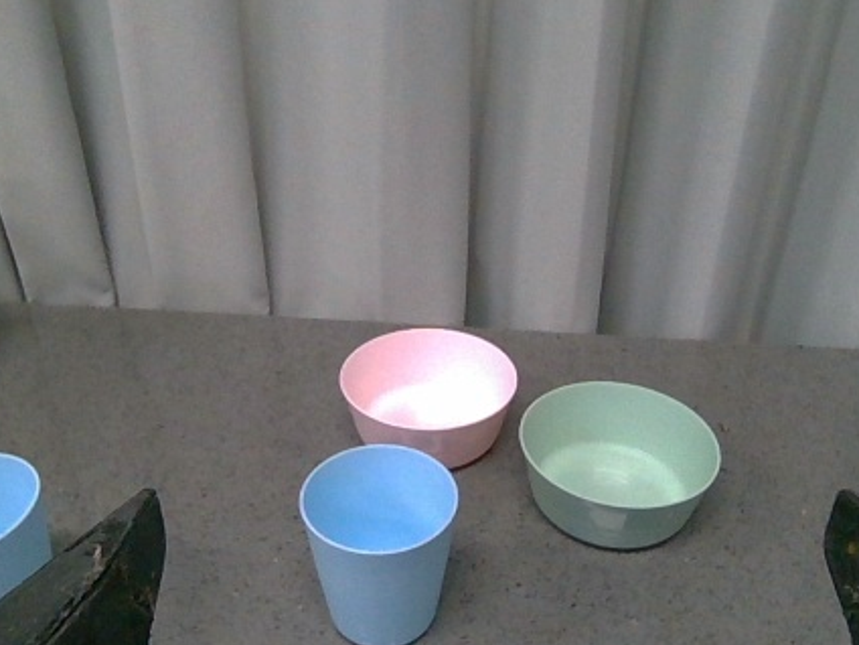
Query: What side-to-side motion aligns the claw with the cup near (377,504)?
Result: To line the gripper up with the cup near (377,504), it needs to move 2.7cm to the left.
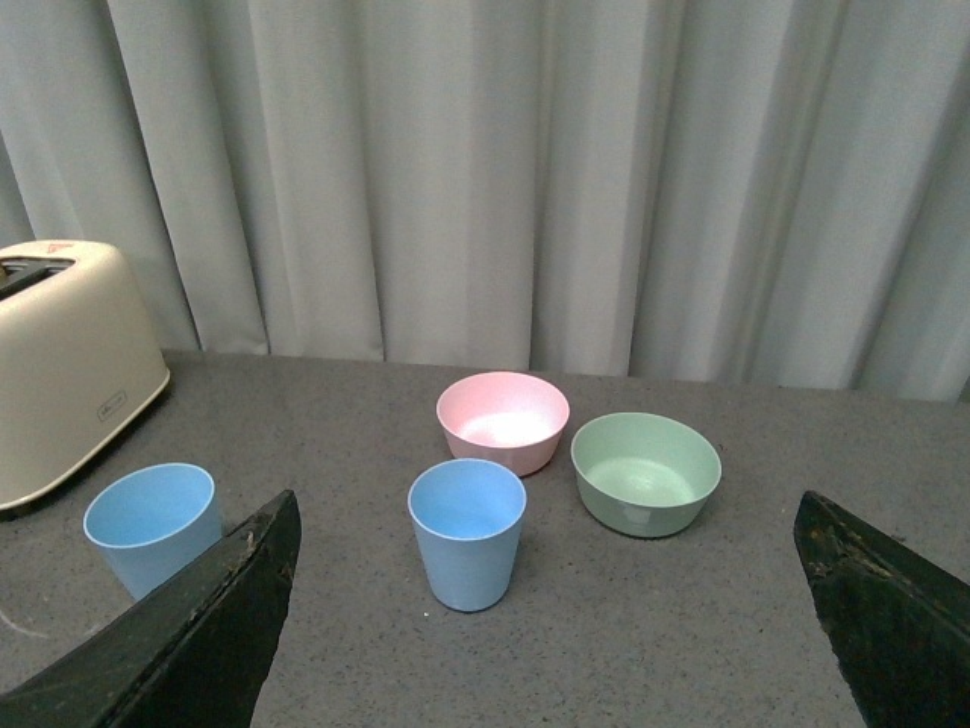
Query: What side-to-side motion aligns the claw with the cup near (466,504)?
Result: To line the gripper up with the cup near (466,504), it needs to move 2.3cm to the left.
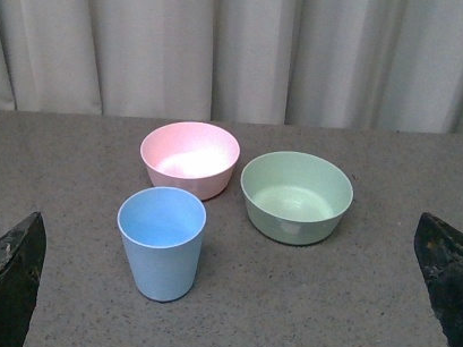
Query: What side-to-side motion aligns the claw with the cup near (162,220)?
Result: To line the gripper up with the cup near (162,220), it needs to move 3.0cm to the left.
